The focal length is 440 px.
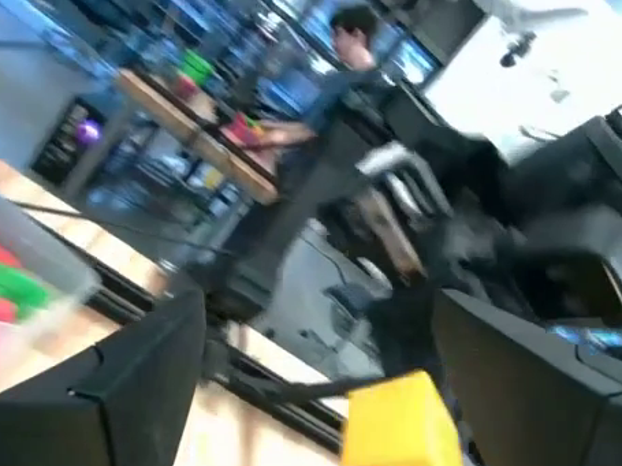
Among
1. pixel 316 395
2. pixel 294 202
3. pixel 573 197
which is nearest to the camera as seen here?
pixel 573 197

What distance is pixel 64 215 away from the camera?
65.5cm

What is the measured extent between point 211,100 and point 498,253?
77.18 inches

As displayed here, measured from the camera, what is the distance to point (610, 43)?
3.427m

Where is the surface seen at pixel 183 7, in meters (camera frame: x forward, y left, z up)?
(3.878, 1.141, 2.017)

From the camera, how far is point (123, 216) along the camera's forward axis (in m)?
2.206

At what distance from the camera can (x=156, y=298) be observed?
63.0 cm

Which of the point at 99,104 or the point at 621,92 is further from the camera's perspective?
the point at 621,92

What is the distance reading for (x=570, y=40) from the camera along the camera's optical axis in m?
3.879

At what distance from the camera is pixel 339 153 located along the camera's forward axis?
552mm

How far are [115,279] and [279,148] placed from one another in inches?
61.42

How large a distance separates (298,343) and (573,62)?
3493 mm

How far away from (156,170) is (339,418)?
8.230ft

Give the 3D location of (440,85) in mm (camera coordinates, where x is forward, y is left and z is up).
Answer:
(4802, -1378, 1577)

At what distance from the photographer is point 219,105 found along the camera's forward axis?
1891 mm

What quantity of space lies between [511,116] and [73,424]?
16.542ft

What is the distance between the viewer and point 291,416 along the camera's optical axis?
0.642 m

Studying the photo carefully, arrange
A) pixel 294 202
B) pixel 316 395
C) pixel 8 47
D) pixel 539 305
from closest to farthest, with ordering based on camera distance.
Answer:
pixel 539 305, pixel 294 202, pixel 316 395, pixel 8 47

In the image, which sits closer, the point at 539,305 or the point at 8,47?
the point at 539,305

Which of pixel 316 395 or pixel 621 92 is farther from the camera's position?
pixel 621 92

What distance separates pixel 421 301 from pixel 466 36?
529.8cm

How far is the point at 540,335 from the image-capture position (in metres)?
0.082

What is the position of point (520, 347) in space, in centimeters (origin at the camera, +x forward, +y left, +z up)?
(7.6, -3.5, -1.9)
